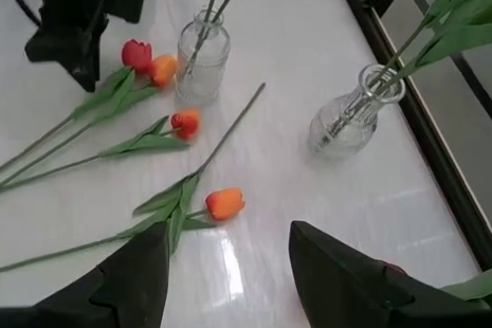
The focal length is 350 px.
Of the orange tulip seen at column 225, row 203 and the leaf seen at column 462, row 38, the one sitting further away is the orange tulip.
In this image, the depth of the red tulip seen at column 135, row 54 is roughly 18 in.
